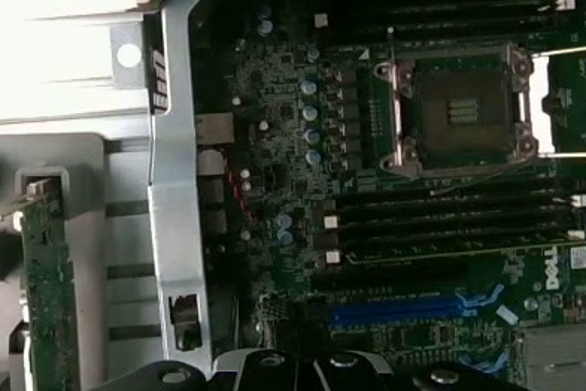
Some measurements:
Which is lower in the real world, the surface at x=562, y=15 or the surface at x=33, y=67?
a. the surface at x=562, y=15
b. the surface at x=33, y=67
b
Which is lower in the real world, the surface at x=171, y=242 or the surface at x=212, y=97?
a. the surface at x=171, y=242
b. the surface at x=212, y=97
b
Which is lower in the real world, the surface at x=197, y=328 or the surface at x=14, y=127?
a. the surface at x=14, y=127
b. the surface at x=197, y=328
a
